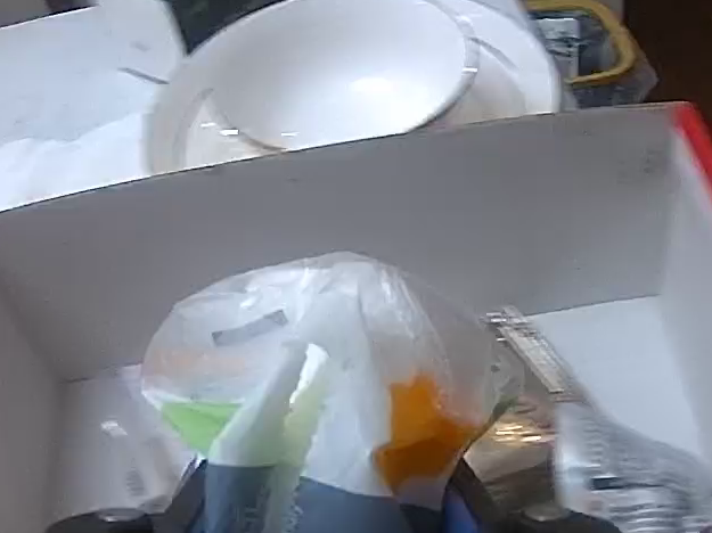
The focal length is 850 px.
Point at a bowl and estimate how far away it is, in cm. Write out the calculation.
Location: (344, 64)
Edge pixels: (209, 86), (475, 43)
Apparent size = sqrt((475 - 209)^2 + (86 - 43)^2) = 269 px
Physical size ≈ 11.6 cm
Distance = focal length * physical size / apparent size = 850 * 11.6 / 269 = 36.7 cm
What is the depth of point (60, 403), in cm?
36.8
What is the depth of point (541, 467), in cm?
27.4
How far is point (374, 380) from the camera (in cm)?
11.7
